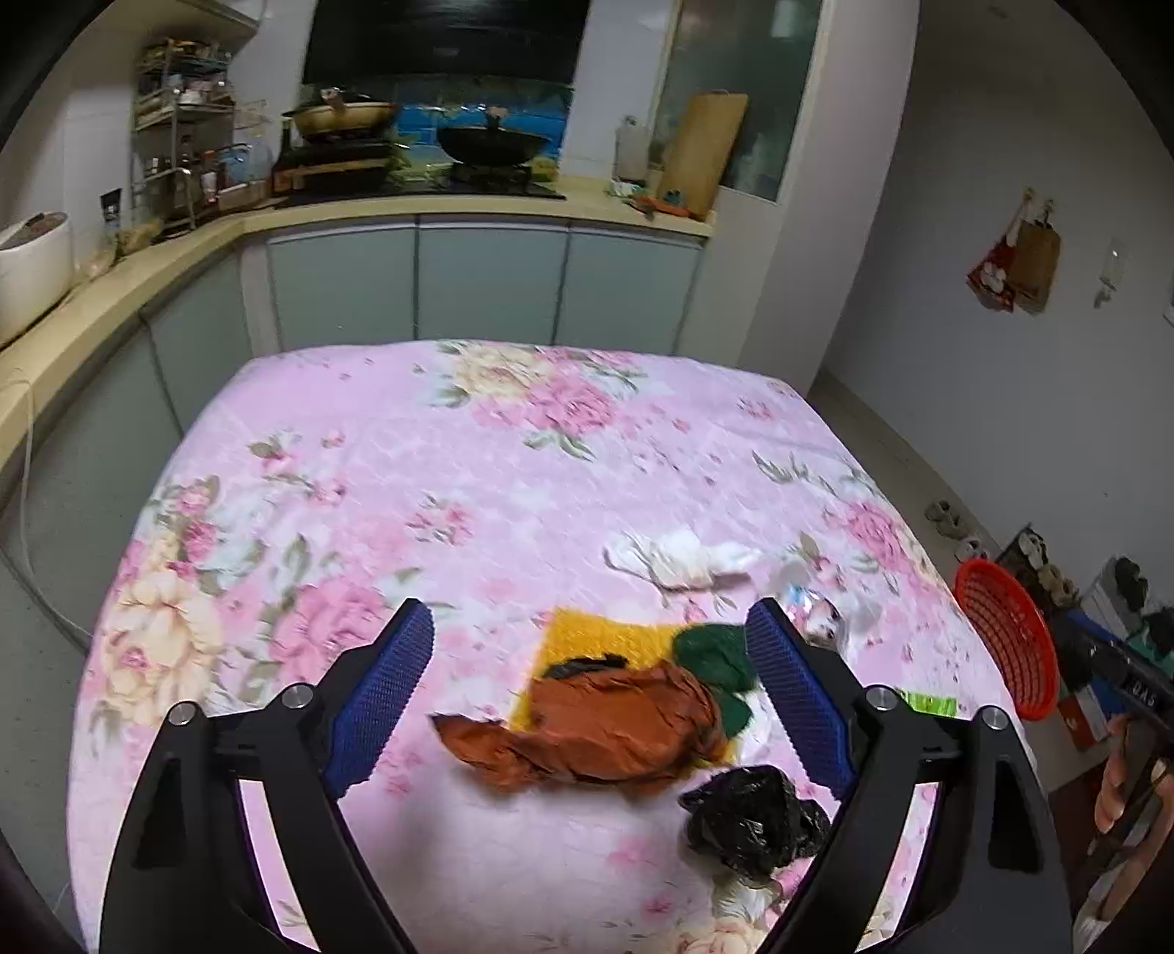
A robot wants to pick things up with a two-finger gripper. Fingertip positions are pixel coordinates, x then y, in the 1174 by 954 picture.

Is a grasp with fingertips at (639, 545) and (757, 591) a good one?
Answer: Yes

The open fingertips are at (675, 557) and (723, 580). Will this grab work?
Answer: No

